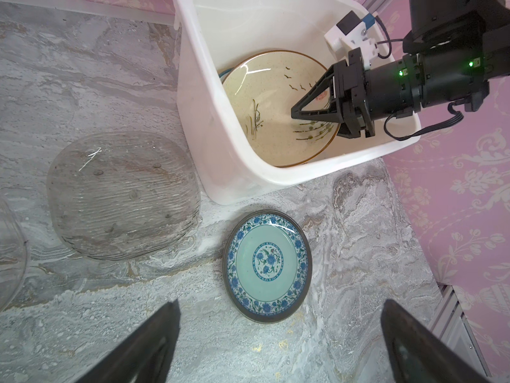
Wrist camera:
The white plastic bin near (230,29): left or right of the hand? Left
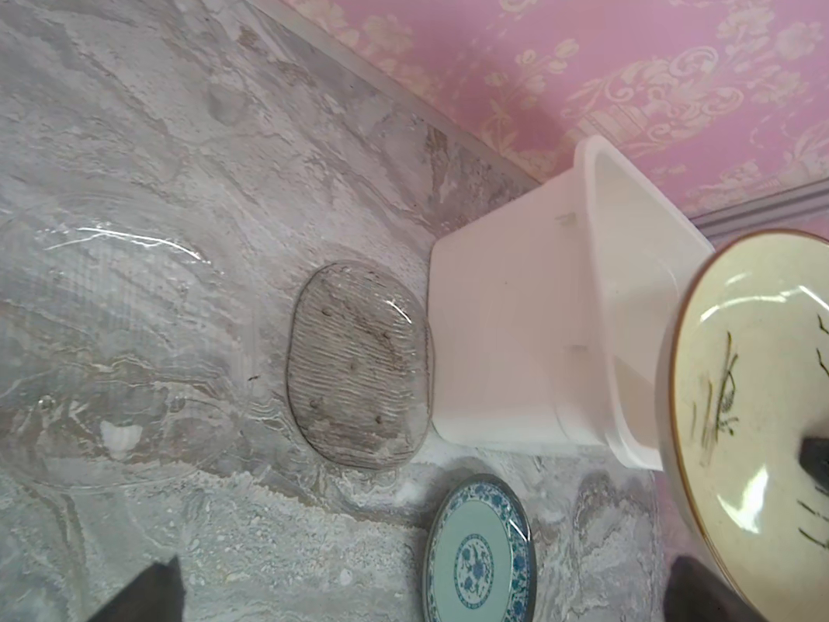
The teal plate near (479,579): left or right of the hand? Right
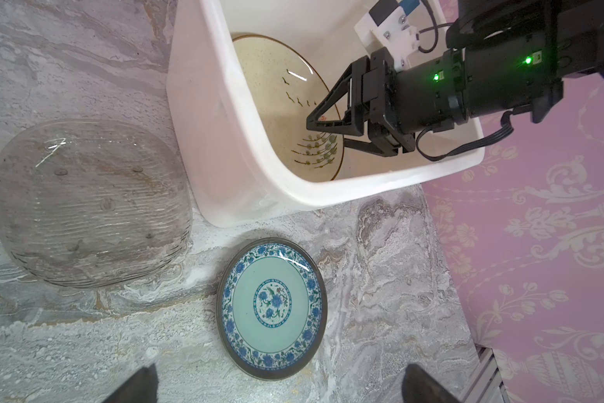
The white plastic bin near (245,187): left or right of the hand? Left
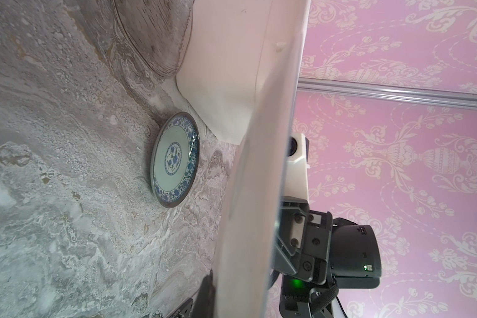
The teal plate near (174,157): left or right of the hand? Left
